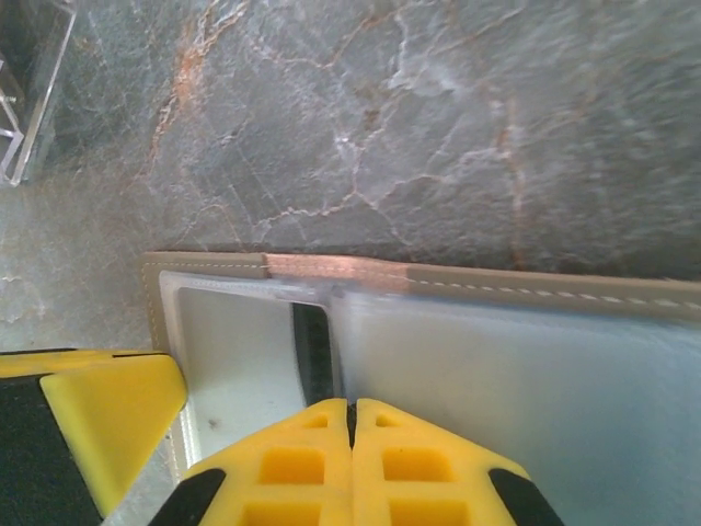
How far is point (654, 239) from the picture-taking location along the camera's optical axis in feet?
0.216

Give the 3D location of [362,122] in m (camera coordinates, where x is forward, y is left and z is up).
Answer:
(0.088, -0.001, 0.028)

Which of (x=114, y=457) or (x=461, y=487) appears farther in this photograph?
(x=114, y=457)

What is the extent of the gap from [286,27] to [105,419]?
100 millimetres

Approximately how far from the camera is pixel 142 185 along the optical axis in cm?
13.5

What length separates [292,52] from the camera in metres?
0.093

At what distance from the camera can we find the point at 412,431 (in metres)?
0.075

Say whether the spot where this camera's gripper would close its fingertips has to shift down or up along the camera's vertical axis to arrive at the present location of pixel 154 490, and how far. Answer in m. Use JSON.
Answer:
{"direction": "down", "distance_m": 0.065}

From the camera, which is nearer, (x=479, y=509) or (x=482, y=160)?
(x=479, y=509)

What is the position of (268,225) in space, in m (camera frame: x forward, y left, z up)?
(0.109, 0.022, 0.009)

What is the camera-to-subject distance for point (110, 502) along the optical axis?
3.88 inches

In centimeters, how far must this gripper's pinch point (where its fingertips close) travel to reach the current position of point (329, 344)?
1.7

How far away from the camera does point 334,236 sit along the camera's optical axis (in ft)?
0.324

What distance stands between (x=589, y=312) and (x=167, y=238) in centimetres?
11.8

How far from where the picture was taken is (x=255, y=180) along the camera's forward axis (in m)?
0.108

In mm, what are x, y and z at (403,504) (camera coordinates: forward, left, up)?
(56, -6, -32)

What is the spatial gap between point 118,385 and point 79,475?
2.1 centimetres

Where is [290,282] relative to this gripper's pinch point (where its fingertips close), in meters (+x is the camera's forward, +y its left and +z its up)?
(0.010, 0.016, 0.030)

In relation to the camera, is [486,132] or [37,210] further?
[37,210]

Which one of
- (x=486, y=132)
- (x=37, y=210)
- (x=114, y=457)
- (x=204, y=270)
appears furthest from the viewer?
(x=37, y=210)

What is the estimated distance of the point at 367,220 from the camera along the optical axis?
0.305 feet

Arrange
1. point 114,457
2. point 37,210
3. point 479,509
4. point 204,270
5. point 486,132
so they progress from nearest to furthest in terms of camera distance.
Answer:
point 479,509 → point 486,132 → point 114,457 → point 204,270 → point 37,210

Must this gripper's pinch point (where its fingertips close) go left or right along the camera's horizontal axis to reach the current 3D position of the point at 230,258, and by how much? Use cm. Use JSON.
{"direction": "left", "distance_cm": 3.5}

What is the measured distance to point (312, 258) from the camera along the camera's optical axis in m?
0.102

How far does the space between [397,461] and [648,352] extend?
4.3cm
